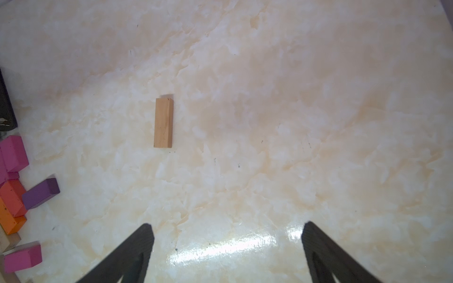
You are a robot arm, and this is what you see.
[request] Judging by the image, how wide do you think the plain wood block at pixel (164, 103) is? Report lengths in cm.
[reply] My estimate is 2.9 centimetres.
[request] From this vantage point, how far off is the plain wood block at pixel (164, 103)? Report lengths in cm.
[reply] 25.6 centimetres from the camera.
